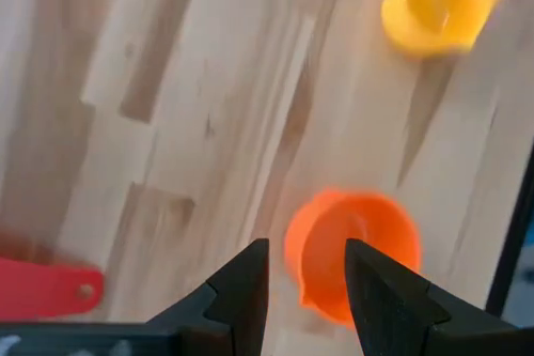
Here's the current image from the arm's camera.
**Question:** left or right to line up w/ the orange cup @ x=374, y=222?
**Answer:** Right.

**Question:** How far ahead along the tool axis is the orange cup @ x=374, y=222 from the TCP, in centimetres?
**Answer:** Approximately 13.8cm.

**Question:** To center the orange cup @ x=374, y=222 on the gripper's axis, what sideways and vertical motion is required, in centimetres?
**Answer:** Right: 5.9cm / down: 5.1cm.

